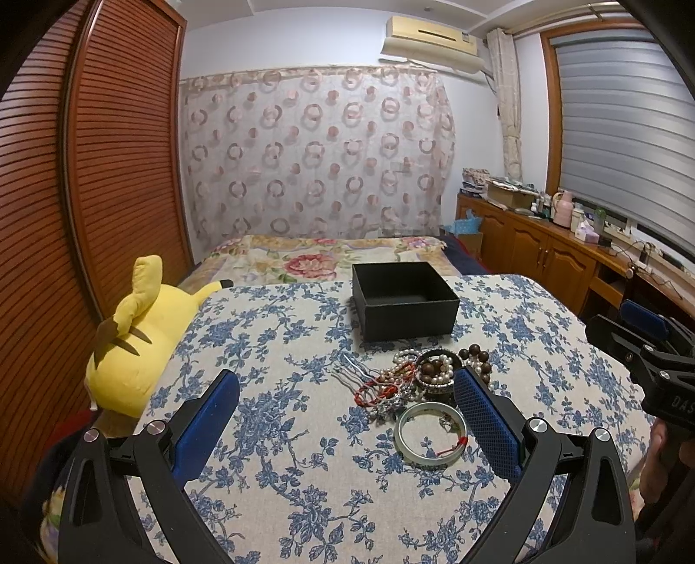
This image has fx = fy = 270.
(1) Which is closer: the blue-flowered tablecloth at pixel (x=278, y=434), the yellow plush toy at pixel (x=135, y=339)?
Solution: blue-flowered tablecloth
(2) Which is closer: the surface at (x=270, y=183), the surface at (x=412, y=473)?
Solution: surface at (x=412, y=473)
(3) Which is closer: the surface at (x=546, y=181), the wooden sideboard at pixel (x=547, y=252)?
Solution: wooden sideboard at pixel (x=547, y=252)
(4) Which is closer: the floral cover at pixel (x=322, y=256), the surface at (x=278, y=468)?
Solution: surface at (x=278, y=468)
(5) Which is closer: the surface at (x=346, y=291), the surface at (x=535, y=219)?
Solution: surface at (x=346, y=291)
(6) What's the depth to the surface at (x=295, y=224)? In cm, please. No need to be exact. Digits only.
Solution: 218
